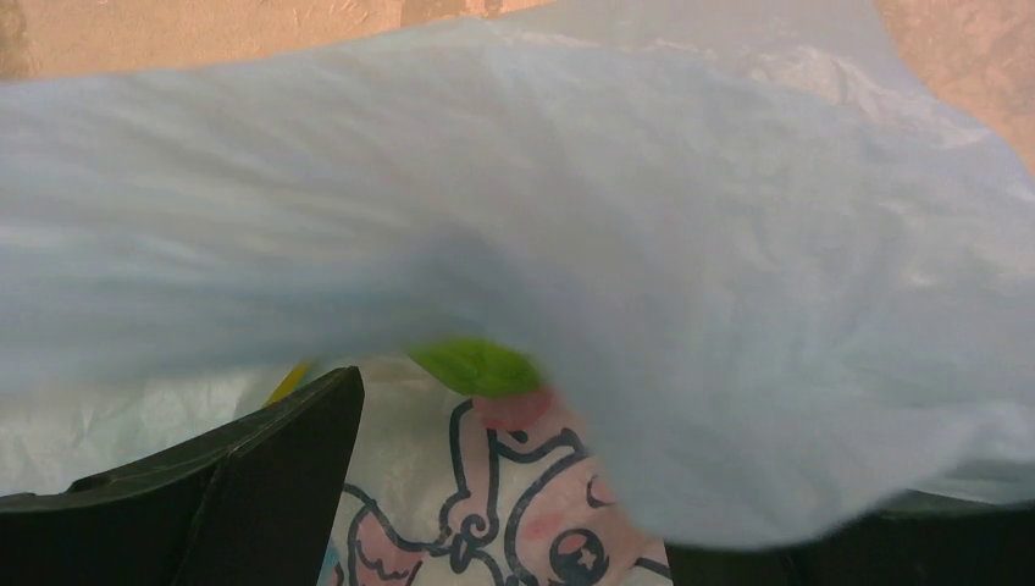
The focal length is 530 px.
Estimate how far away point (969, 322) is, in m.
0.215
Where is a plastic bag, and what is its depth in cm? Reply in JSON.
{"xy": [522, 180], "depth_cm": 21.4}
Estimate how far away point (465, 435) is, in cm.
21.1
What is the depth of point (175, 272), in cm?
20.9
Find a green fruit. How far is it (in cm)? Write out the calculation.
Position in the image: (472, 365)
Edge pixels: (473, 394), (480, 340)
Size in the image = sqrt((480 - 473)^2 + (394 - 340)^2) = 54 px
Real size: about 1.9 cm
Distance = focal length * real size / size in the image = 530 * 1.9 / 54 = 18.6 cm
